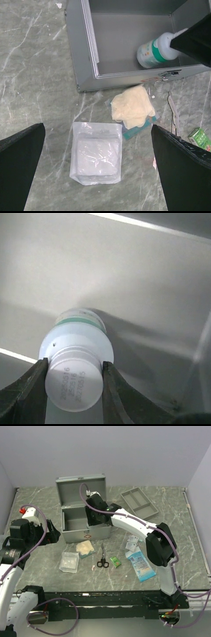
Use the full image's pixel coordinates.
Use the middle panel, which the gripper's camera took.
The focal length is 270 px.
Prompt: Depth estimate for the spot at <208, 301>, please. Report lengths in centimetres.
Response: 24.0 centimetres

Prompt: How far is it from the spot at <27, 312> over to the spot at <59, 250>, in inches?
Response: 2.6 inches

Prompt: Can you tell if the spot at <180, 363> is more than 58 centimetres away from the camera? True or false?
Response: false

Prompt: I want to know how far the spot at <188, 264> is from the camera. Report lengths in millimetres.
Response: 237 millimetres

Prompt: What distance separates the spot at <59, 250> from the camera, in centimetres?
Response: 24.4 centimetres

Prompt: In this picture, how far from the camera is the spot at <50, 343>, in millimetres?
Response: 151 millimetres

